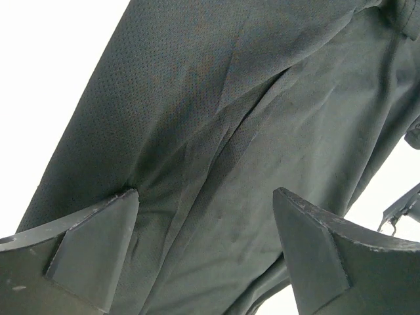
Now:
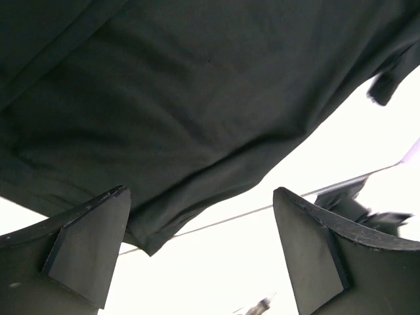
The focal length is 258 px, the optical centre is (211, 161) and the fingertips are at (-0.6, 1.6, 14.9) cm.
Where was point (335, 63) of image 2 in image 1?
[348, 167]
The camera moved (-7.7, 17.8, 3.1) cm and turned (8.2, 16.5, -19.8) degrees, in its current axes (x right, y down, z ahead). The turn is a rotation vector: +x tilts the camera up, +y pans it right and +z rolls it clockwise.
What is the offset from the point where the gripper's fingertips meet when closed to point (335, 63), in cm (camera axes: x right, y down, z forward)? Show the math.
Match in image 1: (348, 167)
Lens distortion: small
Without the rotation = (348, 167) rotated by (-8.2, -16.5, 19.8) degrees = (251, 232)
Shift in y = 232 - 63 = 169 px
Pixels from centre = 232 - 161 = 71 px
Depth = (focal length * move down - pixels from centre * move ahead) / shift = (258 * 17.8 - 71 * 3.1) / 169 = (4592.4 - 220.1) / 169 = 4372.3 / 169 = 25.9 cm
Right of the camera: about 12.6 cm
Down from the camera: about -9.9 cm
From the fingertips = (right, down, depth) - fingertips = (12.6, -9.9, 25.9) - (-0.6, 1.6, 14.9) = (13.2, -11.5, 11.0) cm
Is that point where the fingertips would close? no
